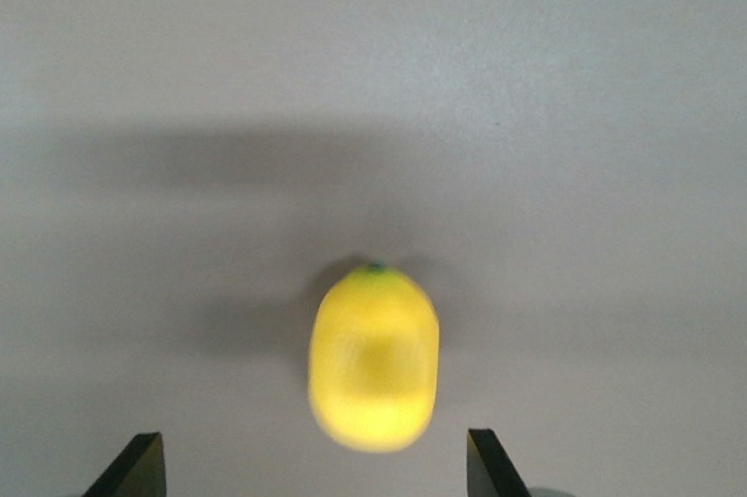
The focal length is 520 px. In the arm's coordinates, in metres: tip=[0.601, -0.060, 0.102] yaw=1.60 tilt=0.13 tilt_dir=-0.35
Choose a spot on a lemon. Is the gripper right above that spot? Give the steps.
Lemon: pixel (377, 335)
Going straight down, the gripper lands at: (329, 360)
Offset right in the image ≈ 0.021 m
Offset up in the image ≈ 0.011 m
Image right, in the arm's axes = (cos(yaw), sin(yaw)) = (cos(1.60), sin(1.60)) = (-0.029, 1.000)
Image up, in the arm's axes = (-sin(yaw), cos(yaw)) = (-1.000, -0.029)
Move = offset right · image right + offset up · image up = 0.021 · (-0.029, 1.000) + 0.011 · (-1.000, -0.029) = (-0.012, 0.021) m
Goal = tip + move = (0.601, -0.060) + (-0.012, 0.021) = (0.589, -0.039) m
Length of the move = √((-0.012)² + 0.021²) = 0.024 m
Lined up (within 0.02 m)? 0.024 ≥ 0.02, so no
